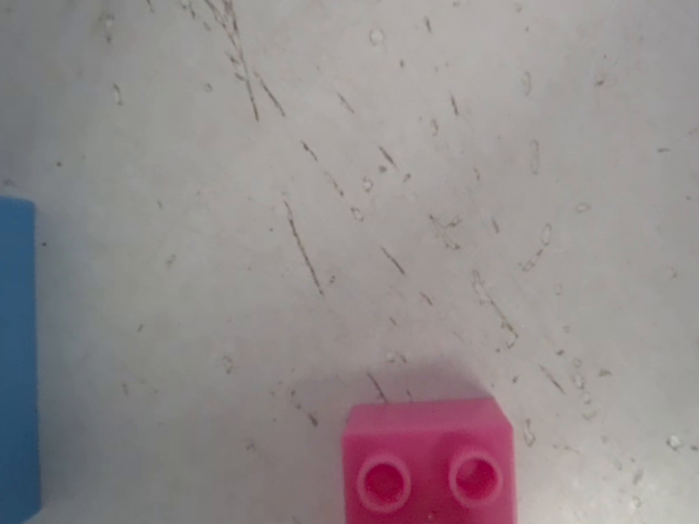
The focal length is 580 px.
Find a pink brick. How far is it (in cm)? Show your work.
Pixel: (429, 467)
Endpoints: (345, 486), (514, 480)
Size in the image = √((514 − 345)² + (486 − 480)²) = 169 px
Real size ≈ 3.1 cm
Distance = focal length × real size ÷ size in the image = 580 × 3.1 ÷ 169 = 10.6 cm
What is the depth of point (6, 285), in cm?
11.4
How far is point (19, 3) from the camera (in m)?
0.12
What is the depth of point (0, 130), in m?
0.12
